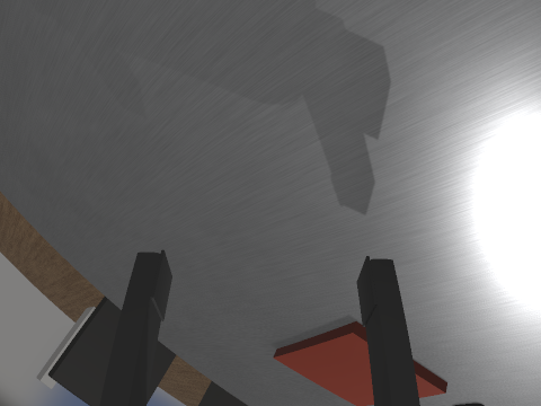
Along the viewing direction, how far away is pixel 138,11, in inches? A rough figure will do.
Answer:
5 inches
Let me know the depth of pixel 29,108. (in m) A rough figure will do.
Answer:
0.19 metres
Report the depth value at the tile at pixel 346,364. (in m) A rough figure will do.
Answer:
0.22 metres
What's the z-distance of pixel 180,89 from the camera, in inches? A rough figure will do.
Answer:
5 inches
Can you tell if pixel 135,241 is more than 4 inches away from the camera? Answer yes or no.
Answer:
Yes
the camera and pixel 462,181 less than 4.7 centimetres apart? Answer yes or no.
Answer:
No
